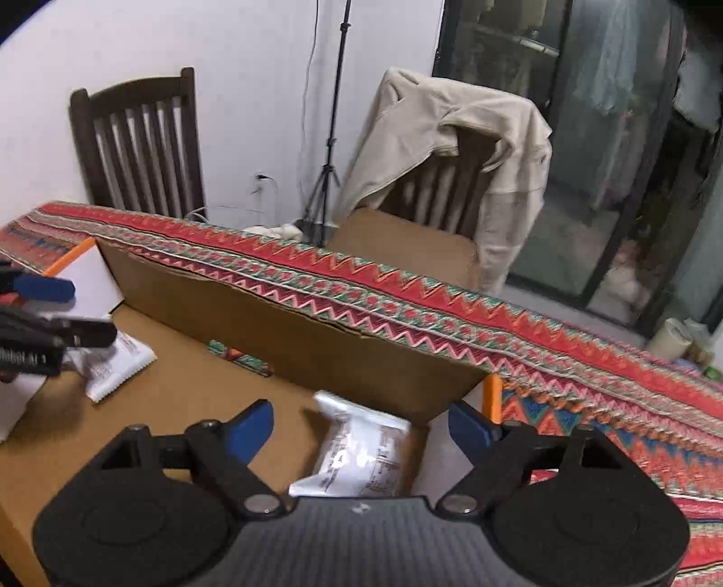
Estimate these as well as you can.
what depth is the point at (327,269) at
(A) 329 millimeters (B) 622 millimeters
(A)
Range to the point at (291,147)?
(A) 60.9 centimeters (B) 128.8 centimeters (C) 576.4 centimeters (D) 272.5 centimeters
(B)
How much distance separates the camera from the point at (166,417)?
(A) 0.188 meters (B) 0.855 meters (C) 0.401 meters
(A)
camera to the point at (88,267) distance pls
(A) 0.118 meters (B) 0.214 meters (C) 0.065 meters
(B)
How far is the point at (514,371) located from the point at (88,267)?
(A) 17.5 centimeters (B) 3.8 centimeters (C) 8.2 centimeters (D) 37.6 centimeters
(D)
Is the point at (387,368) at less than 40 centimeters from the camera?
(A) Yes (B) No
(A)
